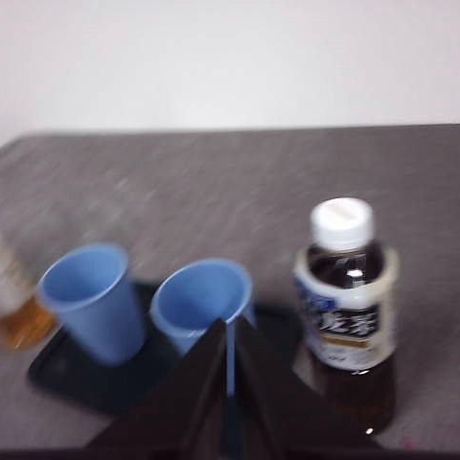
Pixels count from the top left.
What is the Euclidean distance from the gripper fingertips to the tea bottle at column 347, row 307?
Options: 29 centimeters | 14 centimeters | 6 centimeters | 63 centimeters
14 centimeters
